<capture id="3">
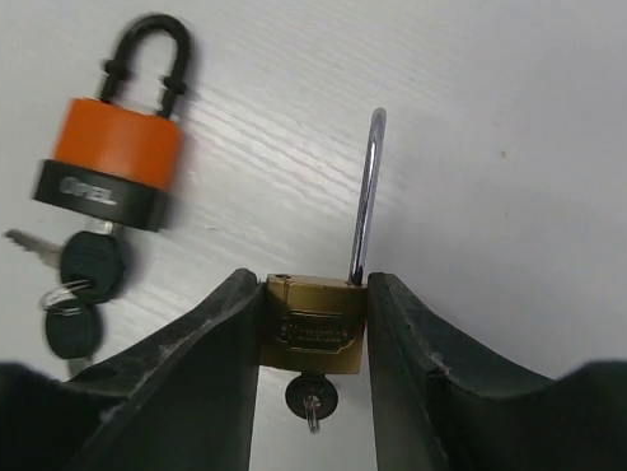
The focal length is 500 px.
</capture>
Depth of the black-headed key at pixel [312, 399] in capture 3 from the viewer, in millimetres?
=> Approximately 144 millimetres.
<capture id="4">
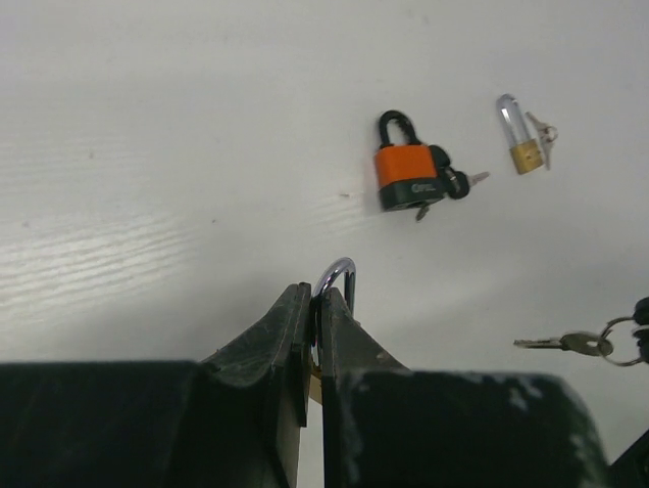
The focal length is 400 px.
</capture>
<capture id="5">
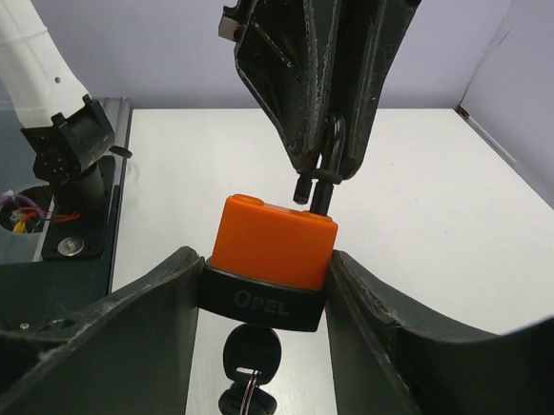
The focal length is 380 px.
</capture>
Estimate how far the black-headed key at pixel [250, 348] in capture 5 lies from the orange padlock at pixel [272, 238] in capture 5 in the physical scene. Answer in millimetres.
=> They're about 43 millimetres apart.
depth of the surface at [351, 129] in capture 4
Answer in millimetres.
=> That's 284 millimetres.
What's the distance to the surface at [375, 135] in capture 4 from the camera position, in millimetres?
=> It's 293 millimetres away.
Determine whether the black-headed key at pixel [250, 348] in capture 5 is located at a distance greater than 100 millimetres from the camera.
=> Yes
